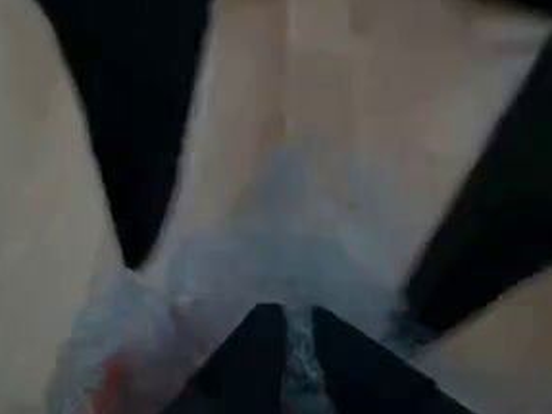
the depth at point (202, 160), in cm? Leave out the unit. 32.8
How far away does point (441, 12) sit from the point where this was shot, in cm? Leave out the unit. 45.7
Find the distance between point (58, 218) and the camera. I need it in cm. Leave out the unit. 28.8
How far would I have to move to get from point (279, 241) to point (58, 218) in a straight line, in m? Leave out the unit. 0.107
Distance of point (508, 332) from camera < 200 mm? No.
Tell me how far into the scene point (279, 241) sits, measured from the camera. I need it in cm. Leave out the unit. 30.9
